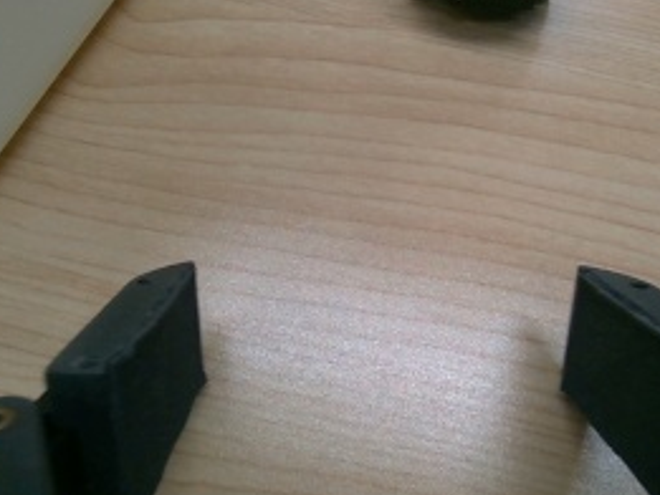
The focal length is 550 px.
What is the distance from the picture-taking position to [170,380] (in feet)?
0.252

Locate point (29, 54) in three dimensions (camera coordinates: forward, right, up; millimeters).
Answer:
(128, -69, 44)

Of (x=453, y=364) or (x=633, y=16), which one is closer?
(x=453, y=364)

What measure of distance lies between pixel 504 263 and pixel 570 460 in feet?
0.133

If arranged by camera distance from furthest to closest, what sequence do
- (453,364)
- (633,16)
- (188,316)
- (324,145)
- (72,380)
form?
(633,16), (324,145), (453,364), (188,316), (72,380)

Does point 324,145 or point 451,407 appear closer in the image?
point 451,407

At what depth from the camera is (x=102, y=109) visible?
0.135 metres

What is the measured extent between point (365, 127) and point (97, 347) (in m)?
0.087

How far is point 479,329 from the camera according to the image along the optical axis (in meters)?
0.109

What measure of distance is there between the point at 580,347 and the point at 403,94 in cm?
7.8

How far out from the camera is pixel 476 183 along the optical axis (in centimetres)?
12.5

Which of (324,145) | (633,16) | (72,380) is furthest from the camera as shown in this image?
(633,16)

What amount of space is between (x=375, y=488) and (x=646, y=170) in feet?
0.311

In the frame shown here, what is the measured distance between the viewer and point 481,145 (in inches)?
5.13

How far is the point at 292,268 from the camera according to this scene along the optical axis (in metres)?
0.116

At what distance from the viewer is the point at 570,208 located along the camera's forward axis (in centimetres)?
12.3

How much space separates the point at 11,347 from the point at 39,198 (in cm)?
3.5

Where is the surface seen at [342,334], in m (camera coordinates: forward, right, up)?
(0.109, 0.003, -0.017)

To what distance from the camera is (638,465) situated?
0.239 ft

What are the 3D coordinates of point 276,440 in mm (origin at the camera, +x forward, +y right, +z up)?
(100, -10, -36)

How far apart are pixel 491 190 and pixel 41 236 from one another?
0.327 ft

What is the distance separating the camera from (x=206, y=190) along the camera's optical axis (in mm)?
124

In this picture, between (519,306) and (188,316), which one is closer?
(188,316)
